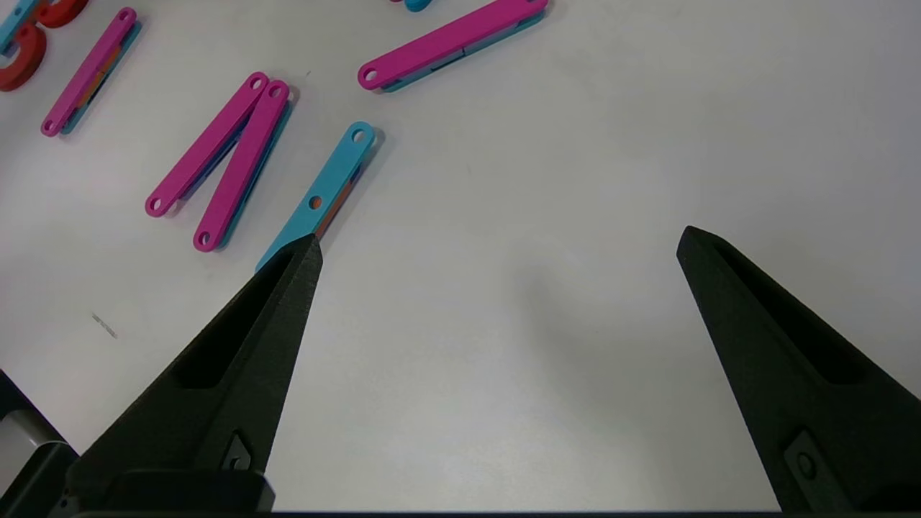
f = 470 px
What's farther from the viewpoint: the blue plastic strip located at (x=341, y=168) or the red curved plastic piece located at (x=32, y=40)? The red curved plastic piece
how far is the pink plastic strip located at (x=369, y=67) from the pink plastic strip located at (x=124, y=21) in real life Around 10.1 inches
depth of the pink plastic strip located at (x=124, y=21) Around 15.5 inches
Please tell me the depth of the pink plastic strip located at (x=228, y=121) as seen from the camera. Around 13.0 inches
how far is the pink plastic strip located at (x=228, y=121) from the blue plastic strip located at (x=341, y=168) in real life Around 4.2 inches
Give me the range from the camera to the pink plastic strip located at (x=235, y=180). Around 12.4 inches
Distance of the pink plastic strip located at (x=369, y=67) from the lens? Around 12.0 inches
